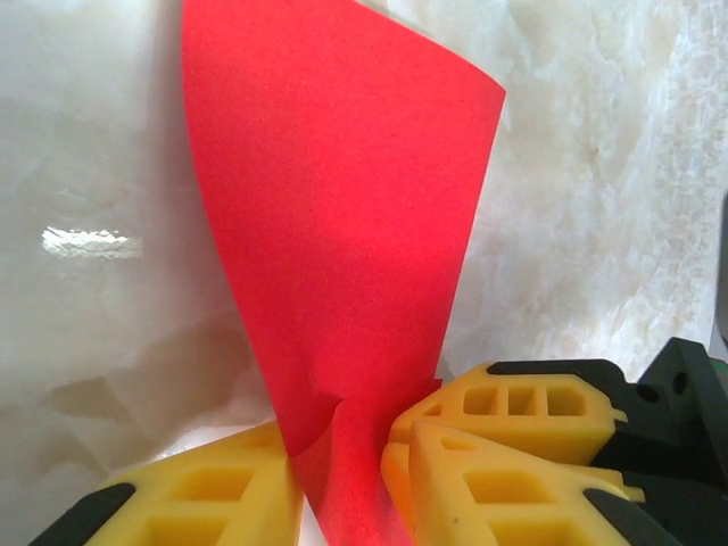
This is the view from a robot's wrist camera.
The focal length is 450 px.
> What is the distance between the camera and the plane @ (x=341, y=228) (centimeters)?
11.6 cm.
> what is distance of the spot at pixel (x=486, y=46) to the camera
Answer in centimeters.
15.3 cm.
> is the spot at pixel (x=587, y=262) nearer to camera compared to the spot at pixel (x=671, y=381)
No.
> What is the direct line distance between the spot at pixel (x=22, y=511) and the plane @ (x=341, y=228) (centimeters)?
8.7 cm.
> How far apart, point to point, are the spot at pixel (x=671, y=381) and the spot at pixel (x=486, y=46) (centimeters)?
11.9 cm.
